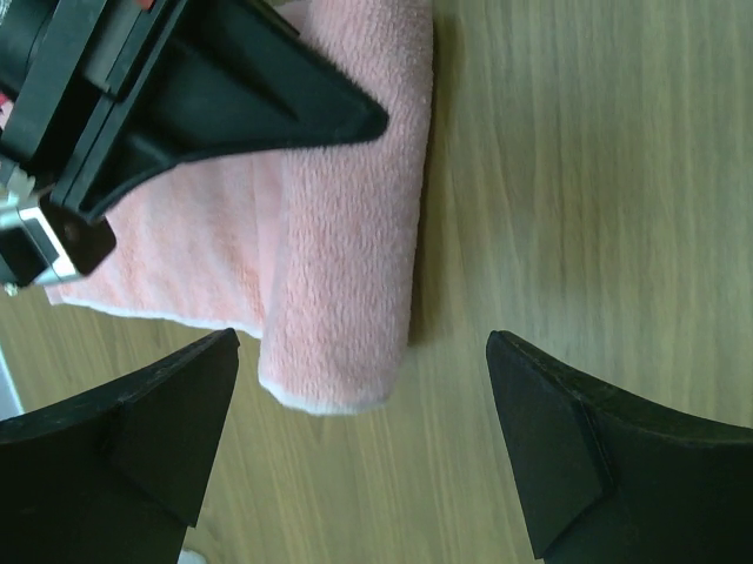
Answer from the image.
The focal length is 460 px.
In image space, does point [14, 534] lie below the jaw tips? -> Yep.
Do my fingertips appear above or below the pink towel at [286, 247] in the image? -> Below.
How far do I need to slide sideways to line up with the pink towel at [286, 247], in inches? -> 1.3 in left.
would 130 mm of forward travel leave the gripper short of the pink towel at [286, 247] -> Nope.
